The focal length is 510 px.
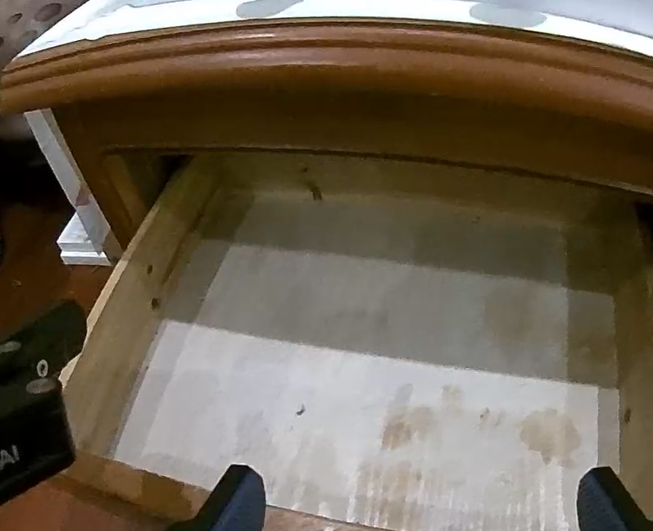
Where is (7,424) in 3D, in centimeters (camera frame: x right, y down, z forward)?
(-7.0, 3.0, 8.8)

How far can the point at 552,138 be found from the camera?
0.217 m

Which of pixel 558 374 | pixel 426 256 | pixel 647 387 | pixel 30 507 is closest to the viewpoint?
pixel 647 387

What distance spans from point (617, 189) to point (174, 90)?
8.90 inches

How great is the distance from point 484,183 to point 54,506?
0.646 metres

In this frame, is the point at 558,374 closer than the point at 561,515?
No

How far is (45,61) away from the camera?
24.1cm

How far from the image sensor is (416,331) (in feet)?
1.131

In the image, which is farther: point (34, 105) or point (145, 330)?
point (145, 330)

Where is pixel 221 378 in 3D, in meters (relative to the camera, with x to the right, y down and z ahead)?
(-0.075, 0.077, 0.344)

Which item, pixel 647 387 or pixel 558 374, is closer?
pixel 647 387

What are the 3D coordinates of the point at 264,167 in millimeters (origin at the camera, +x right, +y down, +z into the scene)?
(-56, -86, 437)

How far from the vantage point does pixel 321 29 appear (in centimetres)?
19.2

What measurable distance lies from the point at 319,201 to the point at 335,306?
0.374ft

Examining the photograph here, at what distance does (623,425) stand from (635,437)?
25mm

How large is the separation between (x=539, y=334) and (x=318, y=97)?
8.66 inches

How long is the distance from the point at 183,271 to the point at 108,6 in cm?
21.9

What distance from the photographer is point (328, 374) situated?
0.334 meters

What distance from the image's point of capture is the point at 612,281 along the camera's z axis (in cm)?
33.7

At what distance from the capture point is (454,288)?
363 millimetres

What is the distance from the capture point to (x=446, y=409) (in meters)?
0.304

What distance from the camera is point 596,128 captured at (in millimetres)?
204

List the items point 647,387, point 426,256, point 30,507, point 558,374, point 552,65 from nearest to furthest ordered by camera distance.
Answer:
point 552,65 < point 647,387 < point 558,374 < point 426,256 < point 30,507
